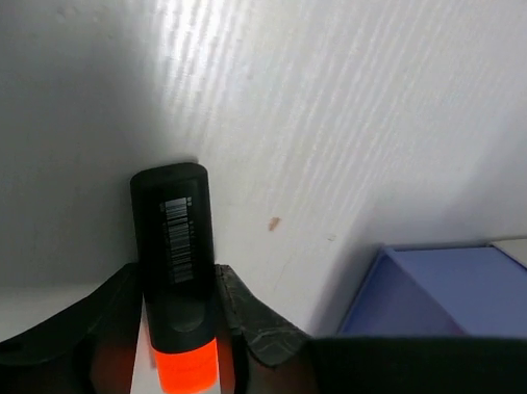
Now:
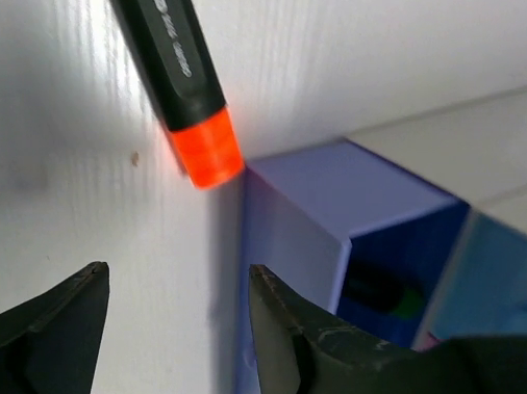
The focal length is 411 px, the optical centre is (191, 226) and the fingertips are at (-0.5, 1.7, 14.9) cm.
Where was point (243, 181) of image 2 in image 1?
[373, 263]
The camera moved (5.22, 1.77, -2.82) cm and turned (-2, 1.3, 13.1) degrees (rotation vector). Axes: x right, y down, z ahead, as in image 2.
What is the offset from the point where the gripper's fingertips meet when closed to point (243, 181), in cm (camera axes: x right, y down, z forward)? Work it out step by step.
Same point in image 1: (373, 263)
Lens distortion: small
Corrected for the turn = (373, 263) rotated by (2, -1.3, -13.1) degrees = (364, 208)
Disparity in x = 364 - 243 = 121 px
Pixels from centre = 364 - 191 = 173 px
Depth = (focal length * move right - pixels from centre * move ahead) / disparity = (411 * 5.22 - 173 * (-2.82)) / 121 = (2145.42 - (-487.86)) / 121 = 2633.28 / 121 = 21.8 cm
Right of the camera = (x - centre x) * depth / focal length = (243 - 191) * 21.8 / 411 = 2.8 cm
Down from the camera = (y - centre y) * depth / focal length = (181 - 226) * 21.8 / 411 = -2.4 cm
Offset = (right, down, depth) - fingertips = (2.8, -2.4, 21.8) - (-0.5, 1.7, 14.9) = (3.3, -4.1, 6.9) cm
Between the fingers? no
